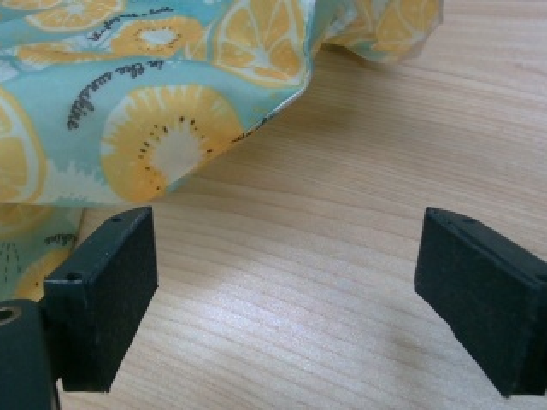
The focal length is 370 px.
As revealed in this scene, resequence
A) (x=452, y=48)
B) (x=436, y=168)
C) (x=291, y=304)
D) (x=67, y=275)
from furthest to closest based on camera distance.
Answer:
(x=452, y=48) > (x=436, y=168) > (x=291, y=304) > (x=67, y=275)

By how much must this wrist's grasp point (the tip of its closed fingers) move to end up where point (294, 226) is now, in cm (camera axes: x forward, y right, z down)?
(4.3, 0.6, 0.2)

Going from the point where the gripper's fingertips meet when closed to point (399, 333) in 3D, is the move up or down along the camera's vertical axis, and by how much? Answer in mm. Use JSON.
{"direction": "down", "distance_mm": 38}

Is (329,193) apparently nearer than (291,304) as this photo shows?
No

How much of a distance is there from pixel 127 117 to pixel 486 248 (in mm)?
118

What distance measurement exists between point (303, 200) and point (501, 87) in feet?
0.355

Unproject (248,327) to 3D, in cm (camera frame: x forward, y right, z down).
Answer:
(13.7, -0.9, 4.5)

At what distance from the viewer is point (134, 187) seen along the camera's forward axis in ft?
0.479

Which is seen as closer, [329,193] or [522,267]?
[522,267]

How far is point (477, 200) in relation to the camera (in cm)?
15.0

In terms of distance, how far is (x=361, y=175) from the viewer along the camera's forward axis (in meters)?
0.164

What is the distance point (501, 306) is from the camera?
72mm

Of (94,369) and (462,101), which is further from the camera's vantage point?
(462,101)

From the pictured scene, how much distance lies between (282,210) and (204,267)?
0.134 feet

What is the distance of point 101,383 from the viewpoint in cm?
6.8

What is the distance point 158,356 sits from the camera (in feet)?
0.446

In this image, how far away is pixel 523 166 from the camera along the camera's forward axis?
0.508 feet

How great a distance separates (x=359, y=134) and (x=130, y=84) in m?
0.102

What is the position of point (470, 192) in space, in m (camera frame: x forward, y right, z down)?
(0.152, 0.079, -0.005)

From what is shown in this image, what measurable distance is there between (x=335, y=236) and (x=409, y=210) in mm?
31

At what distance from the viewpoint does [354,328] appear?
0.132m

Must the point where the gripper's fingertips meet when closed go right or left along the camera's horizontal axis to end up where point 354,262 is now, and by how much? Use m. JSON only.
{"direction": "right", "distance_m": 0.028}

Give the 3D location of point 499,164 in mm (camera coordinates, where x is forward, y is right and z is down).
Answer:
(157, 93, -17)

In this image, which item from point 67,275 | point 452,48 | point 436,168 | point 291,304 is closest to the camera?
point 67,275

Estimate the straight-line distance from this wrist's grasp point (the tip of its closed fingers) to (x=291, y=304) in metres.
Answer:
0.041

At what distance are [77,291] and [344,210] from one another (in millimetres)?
114

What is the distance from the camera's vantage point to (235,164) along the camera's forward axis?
177 mm
